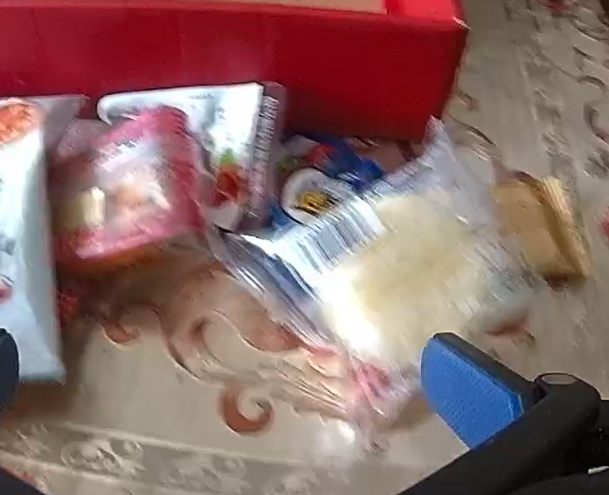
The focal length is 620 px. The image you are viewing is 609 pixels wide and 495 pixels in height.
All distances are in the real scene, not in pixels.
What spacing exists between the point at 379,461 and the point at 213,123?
0.505 ft

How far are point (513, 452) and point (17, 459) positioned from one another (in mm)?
179

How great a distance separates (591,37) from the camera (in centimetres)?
34.1

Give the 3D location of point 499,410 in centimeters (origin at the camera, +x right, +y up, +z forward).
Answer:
(3.5, -2.9, 10.3)

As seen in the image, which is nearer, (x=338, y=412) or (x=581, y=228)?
(x=338, y=412)

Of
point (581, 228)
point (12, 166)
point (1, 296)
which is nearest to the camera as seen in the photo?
point (1, 296)

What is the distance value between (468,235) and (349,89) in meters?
0.09

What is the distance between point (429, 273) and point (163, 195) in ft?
0.31

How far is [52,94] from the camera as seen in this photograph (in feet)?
0.87

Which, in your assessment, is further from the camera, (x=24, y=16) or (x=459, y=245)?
(x=24, y=16)

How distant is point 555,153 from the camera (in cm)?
29.0

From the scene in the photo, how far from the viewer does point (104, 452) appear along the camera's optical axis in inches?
7.81

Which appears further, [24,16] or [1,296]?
[24,16]

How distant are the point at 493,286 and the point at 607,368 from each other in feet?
0.26

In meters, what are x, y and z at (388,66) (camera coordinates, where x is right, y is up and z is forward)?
(0.036, 0.074, 0.248)

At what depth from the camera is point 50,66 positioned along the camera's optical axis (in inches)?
9.90

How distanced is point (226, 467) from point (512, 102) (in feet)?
0.74

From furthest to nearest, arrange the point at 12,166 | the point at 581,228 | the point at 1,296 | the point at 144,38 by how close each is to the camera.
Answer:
the point at 581,228 → the point at 144,38 → the point at 12,166 → the point at 1,296

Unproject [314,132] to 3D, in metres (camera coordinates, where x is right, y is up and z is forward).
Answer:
(0.005, 0.052, 0.282)

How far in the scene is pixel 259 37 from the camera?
0.24 meters

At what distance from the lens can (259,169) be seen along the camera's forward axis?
0.804ft

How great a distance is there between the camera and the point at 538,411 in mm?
84

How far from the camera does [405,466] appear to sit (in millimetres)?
206
